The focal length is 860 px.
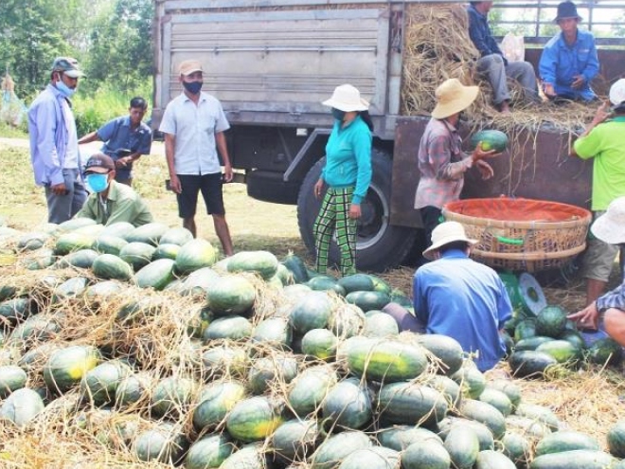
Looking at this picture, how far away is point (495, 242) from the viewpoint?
6891mm

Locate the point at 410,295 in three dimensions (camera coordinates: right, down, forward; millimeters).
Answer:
(930, 575, 8189)

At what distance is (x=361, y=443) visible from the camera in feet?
12.5

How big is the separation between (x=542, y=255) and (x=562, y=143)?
4.80 ft

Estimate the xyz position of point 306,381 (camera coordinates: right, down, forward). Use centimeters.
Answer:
(-3, 70, 410)

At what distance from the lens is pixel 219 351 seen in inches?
179

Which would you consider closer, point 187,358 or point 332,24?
point 187,358

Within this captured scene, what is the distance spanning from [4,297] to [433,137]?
153 inches

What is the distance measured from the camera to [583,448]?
13.3 ft

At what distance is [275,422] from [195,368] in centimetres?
69

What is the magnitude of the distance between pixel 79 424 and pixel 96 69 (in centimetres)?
4313

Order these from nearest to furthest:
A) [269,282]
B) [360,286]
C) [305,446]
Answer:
[305,446]
[269,282]
[360,286]

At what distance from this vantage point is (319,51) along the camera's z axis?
874 centimetres

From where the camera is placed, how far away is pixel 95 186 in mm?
7010

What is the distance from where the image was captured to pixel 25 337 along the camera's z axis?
17.0 feet

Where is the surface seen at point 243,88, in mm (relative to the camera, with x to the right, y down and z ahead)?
(-741, -1575, 9349)

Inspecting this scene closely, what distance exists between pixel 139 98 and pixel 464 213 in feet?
14.7

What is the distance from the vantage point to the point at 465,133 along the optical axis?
322 inches

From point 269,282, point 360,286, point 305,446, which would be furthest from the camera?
point 360,286

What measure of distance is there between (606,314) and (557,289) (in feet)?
9.29

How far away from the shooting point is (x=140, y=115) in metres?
10.1

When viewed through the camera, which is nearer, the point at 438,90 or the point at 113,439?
the point at 113,439

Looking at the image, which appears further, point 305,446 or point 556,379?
point 556,379
